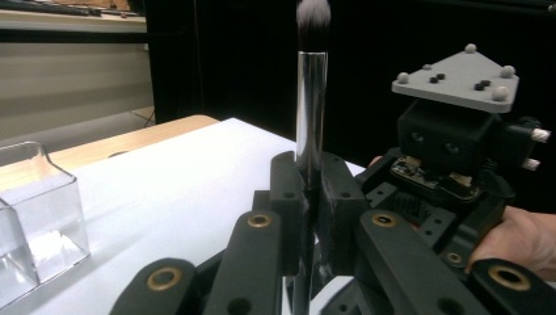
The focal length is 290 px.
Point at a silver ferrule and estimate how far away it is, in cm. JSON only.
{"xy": [311, 62], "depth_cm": 8.0}
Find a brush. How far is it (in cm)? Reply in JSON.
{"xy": [311, 79], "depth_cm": 8.2}
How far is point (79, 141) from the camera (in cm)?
164.2
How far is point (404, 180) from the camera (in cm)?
17.0
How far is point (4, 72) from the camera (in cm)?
111.1
